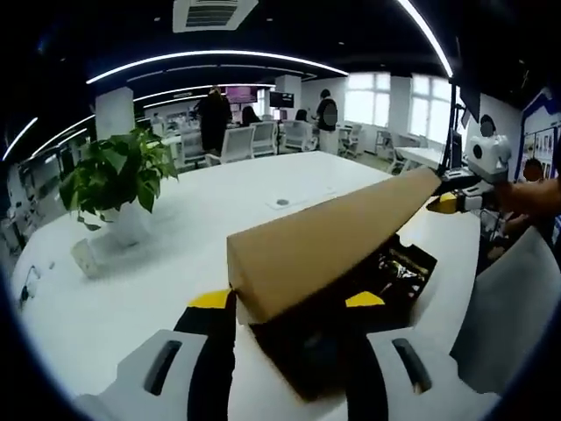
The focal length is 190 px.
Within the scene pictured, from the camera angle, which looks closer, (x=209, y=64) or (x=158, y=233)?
(x=158, y=233)

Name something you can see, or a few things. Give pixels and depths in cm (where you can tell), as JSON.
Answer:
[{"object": "white tabletop", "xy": [219, 202], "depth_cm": 59.7}, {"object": "raised lid", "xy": [324, 237]}, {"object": "shoe box", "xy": [386, 272], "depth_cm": 24.7}]

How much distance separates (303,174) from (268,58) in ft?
17.40

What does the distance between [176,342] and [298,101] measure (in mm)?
7294

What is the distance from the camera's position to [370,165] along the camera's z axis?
3.94 meters

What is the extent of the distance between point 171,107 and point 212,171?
616.6 centimetres

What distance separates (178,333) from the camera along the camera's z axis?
56 millimetres

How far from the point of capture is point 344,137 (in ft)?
14.47

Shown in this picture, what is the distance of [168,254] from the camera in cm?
36.4

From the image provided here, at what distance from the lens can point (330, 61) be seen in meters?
4.16

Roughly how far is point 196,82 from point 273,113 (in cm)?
346.2

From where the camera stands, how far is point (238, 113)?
10.293ft

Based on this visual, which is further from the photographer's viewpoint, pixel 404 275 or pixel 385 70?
pixel 385 70

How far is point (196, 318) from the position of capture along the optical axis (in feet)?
0.24

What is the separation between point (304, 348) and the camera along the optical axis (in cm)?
19.5

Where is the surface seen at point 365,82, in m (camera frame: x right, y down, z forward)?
(2.403, -3.848, 4.301)

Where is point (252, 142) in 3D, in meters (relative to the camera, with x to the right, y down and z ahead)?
(-0.439, -0.830, 2.204)

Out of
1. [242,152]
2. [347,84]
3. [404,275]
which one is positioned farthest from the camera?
[347,84]
